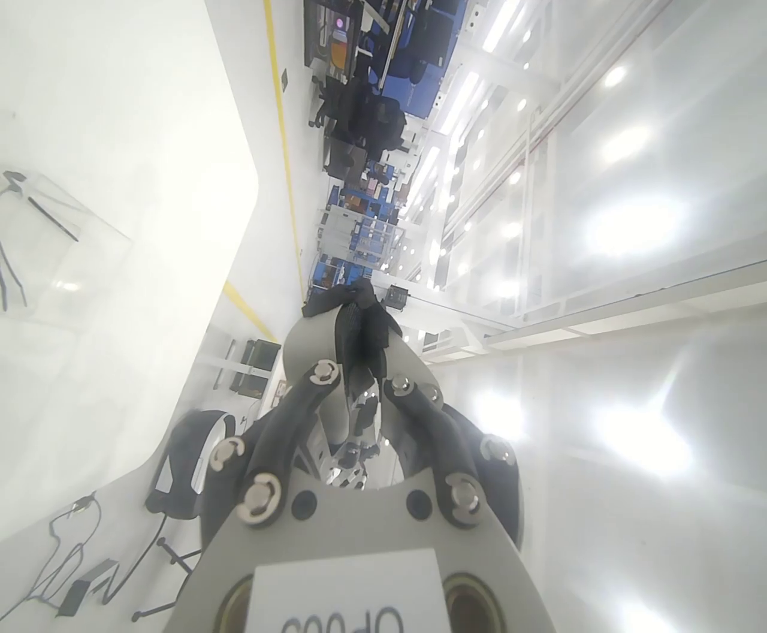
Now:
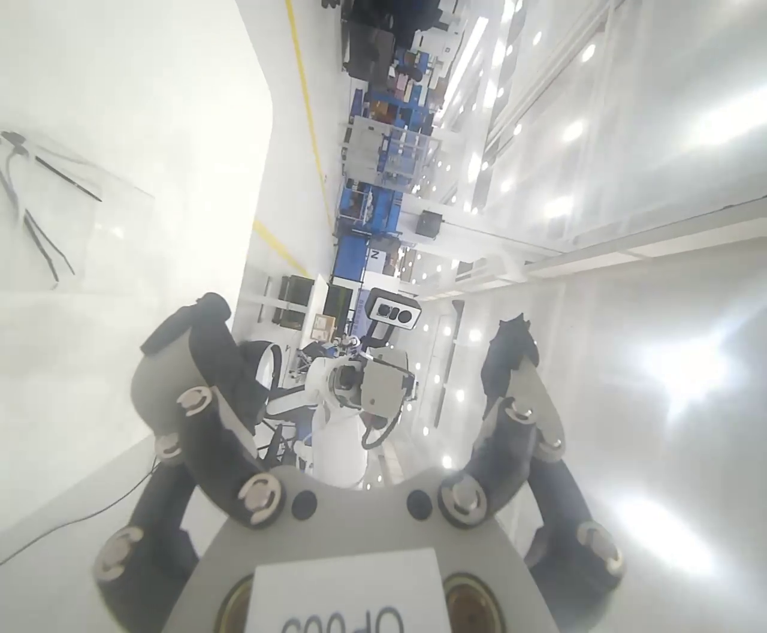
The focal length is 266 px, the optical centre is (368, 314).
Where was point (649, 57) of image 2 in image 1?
[558, 185]
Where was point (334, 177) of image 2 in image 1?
[309, 251]
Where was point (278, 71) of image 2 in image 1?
[267, 165]
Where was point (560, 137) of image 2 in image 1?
[502, 234]
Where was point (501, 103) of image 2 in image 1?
[453, 206]
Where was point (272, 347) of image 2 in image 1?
[225, 418]
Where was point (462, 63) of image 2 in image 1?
[420, 176]
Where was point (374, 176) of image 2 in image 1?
[346, 253]
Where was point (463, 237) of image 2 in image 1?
[428, 310]
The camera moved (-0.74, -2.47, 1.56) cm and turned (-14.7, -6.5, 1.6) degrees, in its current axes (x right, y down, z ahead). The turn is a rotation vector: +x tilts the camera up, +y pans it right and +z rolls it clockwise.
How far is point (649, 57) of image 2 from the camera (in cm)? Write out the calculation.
In image 1: (558, 185)
Lens distortion: small
Without the rotation = (558, 185) rotated by (14.7, 6.5, -1.6) degrees = (648, 56)
Disparity in x = 648 - 649 = -1 px, too small to triangulate
Depth ≈ 361.9 cm
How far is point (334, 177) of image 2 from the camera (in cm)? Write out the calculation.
In image 1: (309, 251)
Lens distortion: small
Without the rotation = (309, 251) rotated by (14.7, 6.5, -1.6) degrees = (333, 176)
Disparity in x = 333 - 334 = -1 px, too small to triangulate
Depth ≈ 457.0 cm
